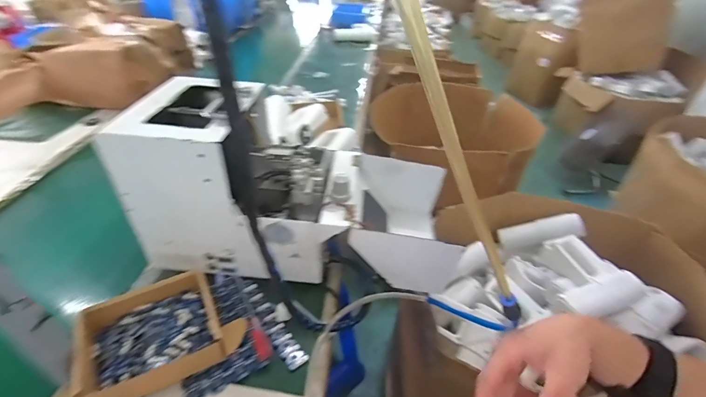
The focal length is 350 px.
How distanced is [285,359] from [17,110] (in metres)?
1.260

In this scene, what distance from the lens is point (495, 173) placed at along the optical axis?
4.190 ft

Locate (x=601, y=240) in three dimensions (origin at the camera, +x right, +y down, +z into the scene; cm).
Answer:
(69.4, 11.6, 96.5)

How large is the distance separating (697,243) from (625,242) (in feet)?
1.721

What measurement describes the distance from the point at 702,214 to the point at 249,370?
1.438 meters

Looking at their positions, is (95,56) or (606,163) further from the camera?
(606,163)

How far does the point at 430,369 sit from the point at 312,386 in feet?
0.917

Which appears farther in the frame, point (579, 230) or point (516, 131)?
point (516, 131)

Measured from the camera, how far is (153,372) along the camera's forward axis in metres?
0.456

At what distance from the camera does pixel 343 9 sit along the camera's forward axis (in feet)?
6.963

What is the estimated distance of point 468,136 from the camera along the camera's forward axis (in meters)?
2.074

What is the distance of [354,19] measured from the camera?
2.098 m

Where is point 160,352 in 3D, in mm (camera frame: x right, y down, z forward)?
(-257, 206, 463)

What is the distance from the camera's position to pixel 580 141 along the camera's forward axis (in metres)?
2.024

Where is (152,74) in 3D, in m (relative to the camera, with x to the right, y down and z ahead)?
(-0.651, -0.401, 1.123)

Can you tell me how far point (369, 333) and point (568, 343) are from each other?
102.3cm

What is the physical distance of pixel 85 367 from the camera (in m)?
0.437

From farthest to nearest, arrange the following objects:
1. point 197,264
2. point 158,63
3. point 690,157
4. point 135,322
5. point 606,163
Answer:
point 606,163
point 690,157
point 158,63
point 197,264
point 135,322

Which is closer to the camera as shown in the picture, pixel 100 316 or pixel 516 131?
pixel 100 316

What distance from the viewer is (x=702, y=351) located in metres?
0.737

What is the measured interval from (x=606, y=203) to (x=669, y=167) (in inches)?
33.05

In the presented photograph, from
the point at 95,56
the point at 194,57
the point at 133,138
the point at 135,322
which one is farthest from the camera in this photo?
the point at 194,57

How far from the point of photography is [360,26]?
1865 millimetres
